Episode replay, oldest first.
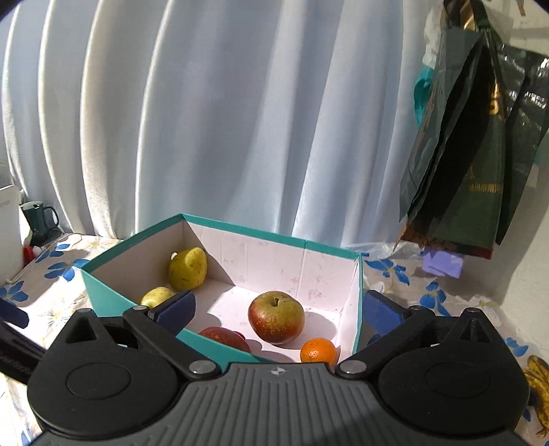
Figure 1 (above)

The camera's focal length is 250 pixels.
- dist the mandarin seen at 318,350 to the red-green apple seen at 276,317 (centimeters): 6.2
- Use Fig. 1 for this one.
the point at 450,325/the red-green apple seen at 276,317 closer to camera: point at 450,325
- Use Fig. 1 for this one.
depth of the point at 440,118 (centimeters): 26.5
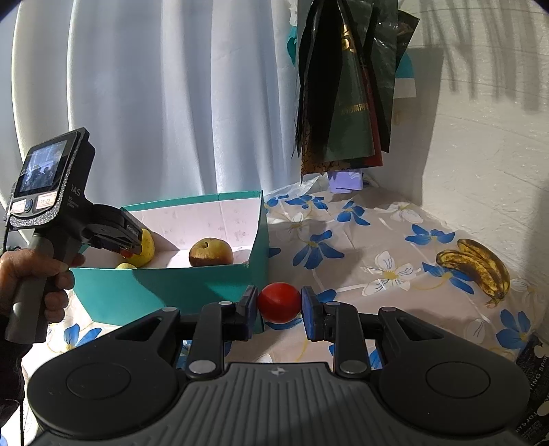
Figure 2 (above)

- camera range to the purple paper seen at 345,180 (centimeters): 49.9
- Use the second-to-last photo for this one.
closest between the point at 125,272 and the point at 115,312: point at 115,312
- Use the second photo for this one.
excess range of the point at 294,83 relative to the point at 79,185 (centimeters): 39.3
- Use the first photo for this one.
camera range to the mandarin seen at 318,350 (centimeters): 26.2
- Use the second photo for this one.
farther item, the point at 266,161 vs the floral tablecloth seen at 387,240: point at 266,161
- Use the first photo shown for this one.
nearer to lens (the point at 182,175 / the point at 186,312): point at 186,312
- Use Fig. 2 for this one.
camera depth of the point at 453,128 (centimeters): 39.6
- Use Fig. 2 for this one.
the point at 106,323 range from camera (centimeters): 31.3
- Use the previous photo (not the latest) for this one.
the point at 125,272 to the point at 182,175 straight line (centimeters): 24.5
